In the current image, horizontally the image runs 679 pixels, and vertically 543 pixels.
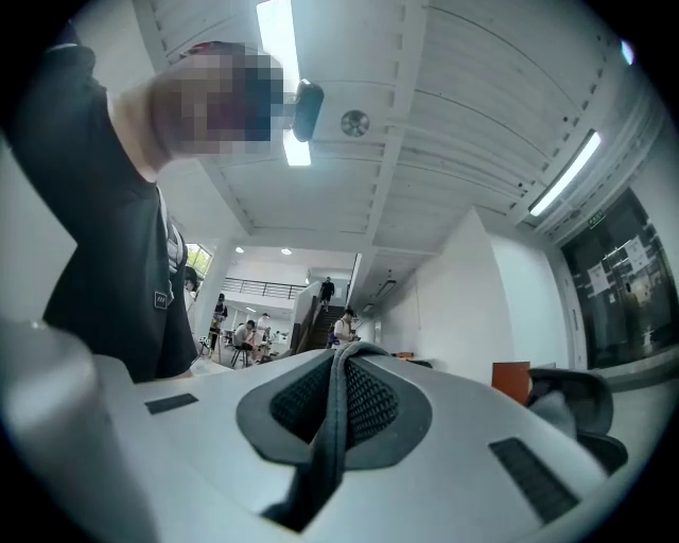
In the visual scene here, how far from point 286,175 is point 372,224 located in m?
1.280

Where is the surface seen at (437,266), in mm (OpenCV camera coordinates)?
(1764, -75, 2563)

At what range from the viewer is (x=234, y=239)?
269.4cm

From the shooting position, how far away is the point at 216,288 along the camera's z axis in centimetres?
235.7

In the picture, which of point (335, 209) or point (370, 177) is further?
point (335, 209)

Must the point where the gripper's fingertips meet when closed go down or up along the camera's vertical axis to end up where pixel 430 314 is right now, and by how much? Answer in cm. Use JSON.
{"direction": "down", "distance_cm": 73.8}

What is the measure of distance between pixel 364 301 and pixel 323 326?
1.977 m

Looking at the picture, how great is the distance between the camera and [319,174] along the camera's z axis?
168.7 centimetres

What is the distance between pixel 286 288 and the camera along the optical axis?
843.9cm

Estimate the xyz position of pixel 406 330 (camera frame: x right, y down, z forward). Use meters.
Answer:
(1.644, 1.414, 3.510)

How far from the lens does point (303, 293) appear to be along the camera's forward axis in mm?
4917

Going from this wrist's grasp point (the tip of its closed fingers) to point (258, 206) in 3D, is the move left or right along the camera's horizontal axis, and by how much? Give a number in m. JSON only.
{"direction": "left", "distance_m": 1.198}

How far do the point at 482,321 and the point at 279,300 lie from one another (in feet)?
27.322

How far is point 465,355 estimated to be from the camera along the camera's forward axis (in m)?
1.567

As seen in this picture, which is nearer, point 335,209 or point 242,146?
point 242,146

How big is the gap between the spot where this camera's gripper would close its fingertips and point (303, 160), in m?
1.437

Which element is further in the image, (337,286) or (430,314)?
(337,286)

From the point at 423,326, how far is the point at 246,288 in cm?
878.7

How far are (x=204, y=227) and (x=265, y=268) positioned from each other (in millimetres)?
6482

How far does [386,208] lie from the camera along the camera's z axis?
6.730 ft

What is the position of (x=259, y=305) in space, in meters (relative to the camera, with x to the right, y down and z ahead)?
(-4.243, 1.900, 8.084)

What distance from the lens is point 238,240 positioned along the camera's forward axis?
2696 millimetres

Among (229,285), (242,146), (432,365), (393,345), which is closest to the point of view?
(242,146)

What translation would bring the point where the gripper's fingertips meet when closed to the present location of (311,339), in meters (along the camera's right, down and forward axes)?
(-0.936, 2.421, 5.336)

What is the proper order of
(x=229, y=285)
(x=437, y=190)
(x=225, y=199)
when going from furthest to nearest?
(x=229, y=285)
(x=225, y=199)
(x=437, y=190)

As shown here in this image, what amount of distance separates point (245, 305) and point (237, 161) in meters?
8.485

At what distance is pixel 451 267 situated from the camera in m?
2.162
